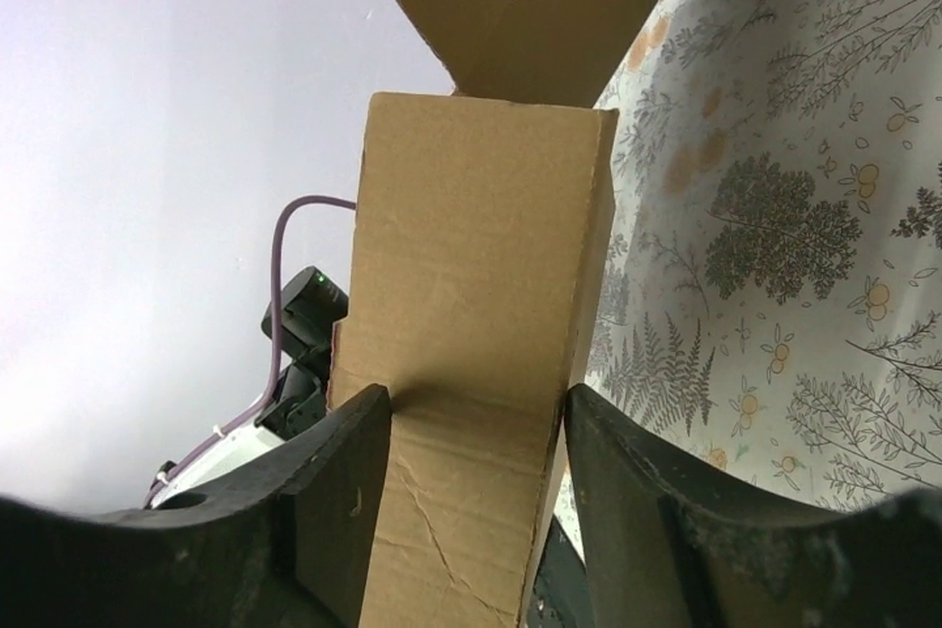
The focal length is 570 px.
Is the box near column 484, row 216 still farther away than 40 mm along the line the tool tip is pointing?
no
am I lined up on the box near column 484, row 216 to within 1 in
no
